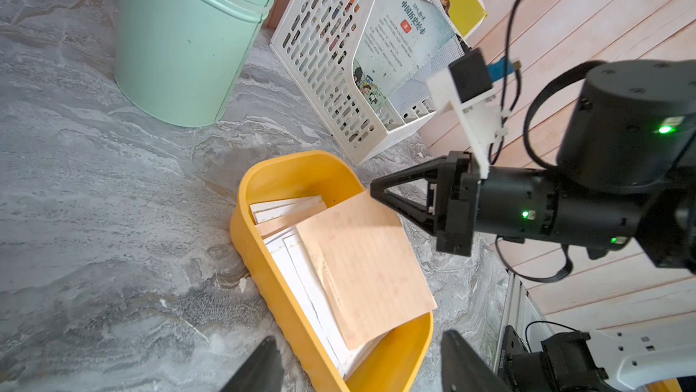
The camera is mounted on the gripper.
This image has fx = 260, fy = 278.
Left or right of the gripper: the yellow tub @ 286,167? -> Left.
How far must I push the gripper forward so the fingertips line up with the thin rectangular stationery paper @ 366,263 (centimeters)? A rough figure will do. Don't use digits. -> Fifteen centimetres.
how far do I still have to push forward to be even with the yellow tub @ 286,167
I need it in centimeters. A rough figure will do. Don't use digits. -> Twenty centimetres.
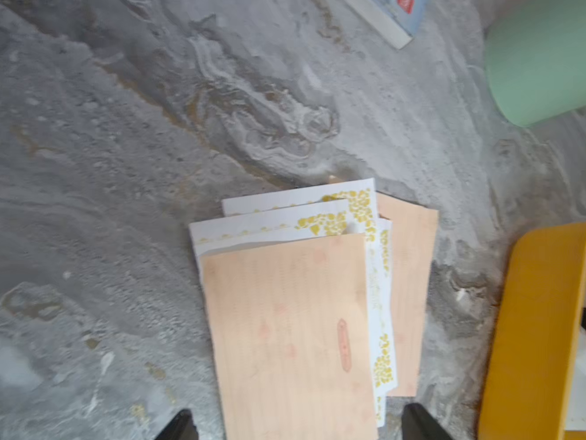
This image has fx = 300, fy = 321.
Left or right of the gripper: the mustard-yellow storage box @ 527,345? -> Right.
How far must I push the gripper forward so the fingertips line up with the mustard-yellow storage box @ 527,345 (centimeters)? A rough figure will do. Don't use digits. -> Twelve centimetres.
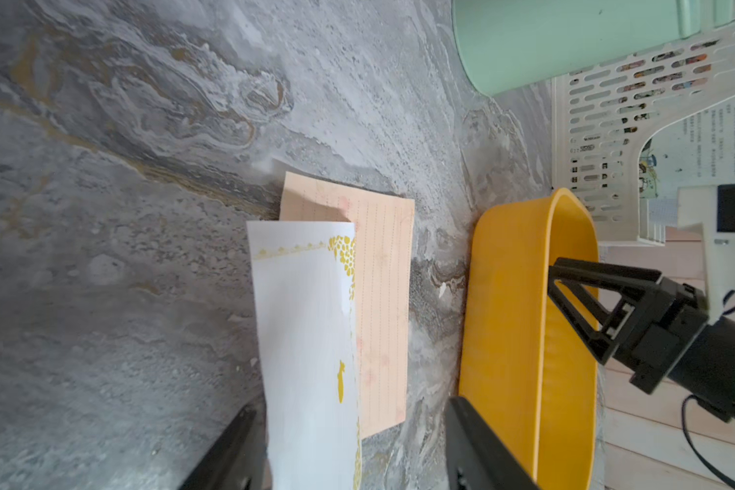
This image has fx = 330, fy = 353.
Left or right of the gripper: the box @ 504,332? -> Right.
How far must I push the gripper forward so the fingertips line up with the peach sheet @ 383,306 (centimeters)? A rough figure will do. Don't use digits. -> Ten centimetres.
